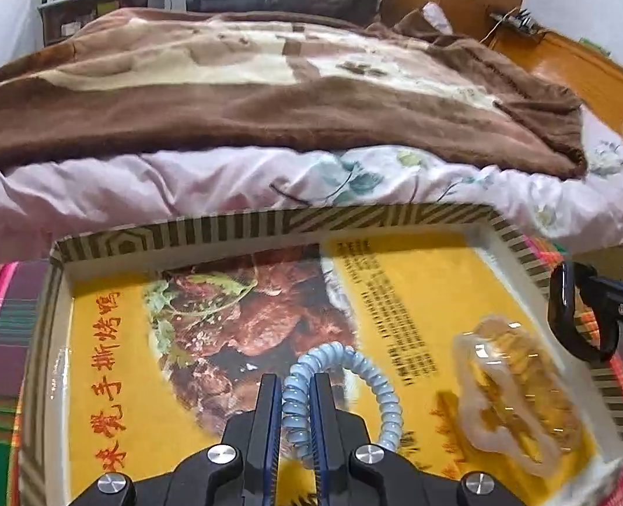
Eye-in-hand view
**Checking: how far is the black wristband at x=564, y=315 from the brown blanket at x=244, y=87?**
It's about 60.4 cm.

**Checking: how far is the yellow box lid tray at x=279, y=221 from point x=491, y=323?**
It's about 13.9 cm.

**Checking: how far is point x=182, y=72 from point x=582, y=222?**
It's about 83.6 cm.

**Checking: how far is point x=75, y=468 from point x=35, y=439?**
It's about 2.6 cm.

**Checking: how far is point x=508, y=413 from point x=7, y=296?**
It's about 31.7 cm.

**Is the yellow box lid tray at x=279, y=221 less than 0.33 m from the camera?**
Yep

